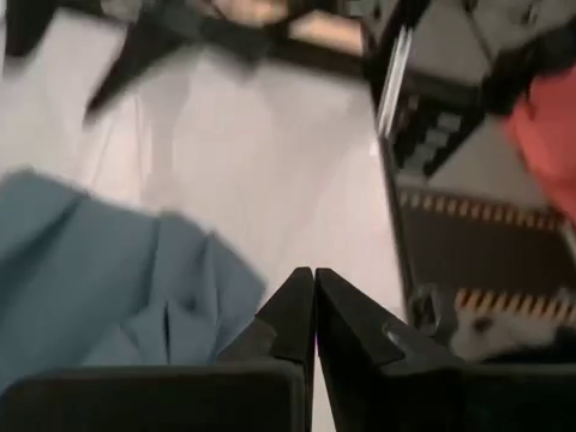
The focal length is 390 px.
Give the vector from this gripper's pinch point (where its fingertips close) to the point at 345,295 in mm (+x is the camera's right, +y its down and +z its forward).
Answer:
(6, -3, -24)

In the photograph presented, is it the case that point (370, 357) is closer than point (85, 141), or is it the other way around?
point (370, 357)

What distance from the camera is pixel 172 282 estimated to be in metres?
0.377

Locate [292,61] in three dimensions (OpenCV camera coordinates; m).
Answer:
(0.006, -0.255, 0.645)

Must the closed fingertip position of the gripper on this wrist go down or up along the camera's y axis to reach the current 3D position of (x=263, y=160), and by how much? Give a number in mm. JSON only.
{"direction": "up", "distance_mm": 95}

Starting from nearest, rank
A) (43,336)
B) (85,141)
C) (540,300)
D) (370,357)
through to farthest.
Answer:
(370,357)
(43,336)
(85,141)
(540,300)

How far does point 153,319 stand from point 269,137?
0.302 metres

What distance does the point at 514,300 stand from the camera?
1.537m

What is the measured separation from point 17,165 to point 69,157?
51 millimetres

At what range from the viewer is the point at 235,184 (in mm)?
486

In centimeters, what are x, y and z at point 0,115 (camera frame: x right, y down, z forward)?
(-33.5, -11.7, 44.0)

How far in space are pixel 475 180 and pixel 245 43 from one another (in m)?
1.937

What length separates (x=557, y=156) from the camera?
208.2 cm

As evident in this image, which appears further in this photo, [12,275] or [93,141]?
[93,141]

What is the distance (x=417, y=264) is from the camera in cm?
49.2

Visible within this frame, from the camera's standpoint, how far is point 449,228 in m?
1.663

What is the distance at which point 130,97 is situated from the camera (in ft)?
1.688

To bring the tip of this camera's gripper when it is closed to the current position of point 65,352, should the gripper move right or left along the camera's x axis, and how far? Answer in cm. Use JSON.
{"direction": "left", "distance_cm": 19.5}

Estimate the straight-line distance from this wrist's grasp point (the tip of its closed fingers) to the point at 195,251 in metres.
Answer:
0.304

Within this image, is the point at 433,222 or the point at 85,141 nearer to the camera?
the point at 85,141

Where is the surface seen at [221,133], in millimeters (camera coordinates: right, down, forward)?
(-91, -111, 526)

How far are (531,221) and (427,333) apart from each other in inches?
69.11

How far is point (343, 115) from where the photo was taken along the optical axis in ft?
2.039

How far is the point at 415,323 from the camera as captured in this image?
428 mm

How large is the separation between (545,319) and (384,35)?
4.664ft

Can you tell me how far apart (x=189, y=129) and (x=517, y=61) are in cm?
55.5

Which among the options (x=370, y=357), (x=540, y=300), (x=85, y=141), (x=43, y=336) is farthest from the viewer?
(x=540, y=300)
